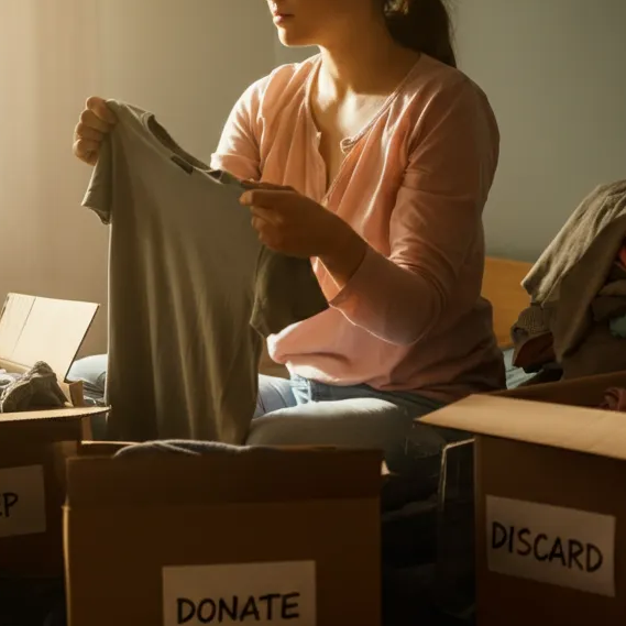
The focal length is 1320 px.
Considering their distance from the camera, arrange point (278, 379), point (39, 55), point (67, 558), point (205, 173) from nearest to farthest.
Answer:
1. point (67, 558)
2. point (205, 173)
3. point (278, 379)
4. point (39, 55)

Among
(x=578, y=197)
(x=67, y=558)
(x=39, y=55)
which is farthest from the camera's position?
(x=39, y=55)

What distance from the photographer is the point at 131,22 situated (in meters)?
3.20

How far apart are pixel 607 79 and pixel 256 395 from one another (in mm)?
1087

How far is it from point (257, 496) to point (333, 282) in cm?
71

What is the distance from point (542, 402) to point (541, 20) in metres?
1.29

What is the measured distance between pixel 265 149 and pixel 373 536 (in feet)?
3.07

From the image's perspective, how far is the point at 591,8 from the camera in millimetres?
2421

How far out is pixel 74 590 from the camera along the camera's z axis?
123cm

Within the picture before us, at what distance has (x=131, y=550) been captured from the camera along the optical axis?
48.4 inches

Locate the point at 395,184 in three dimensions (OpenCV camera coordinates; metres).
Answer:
(0.12, -0.18, 1.84)

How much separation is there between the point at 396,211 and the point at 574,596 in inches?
24.6

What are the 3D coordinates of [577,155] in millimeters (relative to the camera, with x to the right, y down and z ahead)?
(491, -293, 2468)

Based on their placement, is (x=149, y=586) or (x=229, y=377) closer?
(x=149, y=586)

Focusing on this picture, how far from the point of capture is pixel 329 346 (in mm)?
1859

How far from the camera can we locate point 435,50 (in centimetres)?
198

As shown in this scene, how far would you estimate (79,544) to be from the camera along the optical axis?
4.01ft

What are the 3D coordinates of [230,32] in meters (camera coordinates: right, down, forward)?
(-0.21, -0.71, 3.32)

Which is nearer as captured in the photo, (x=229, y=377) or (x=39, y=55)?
(x=229, y=377)

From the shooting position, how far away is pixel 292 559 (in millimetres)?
1254

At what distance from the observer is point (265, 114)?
2087 millimetres

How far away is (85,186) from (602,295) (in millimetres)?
1585
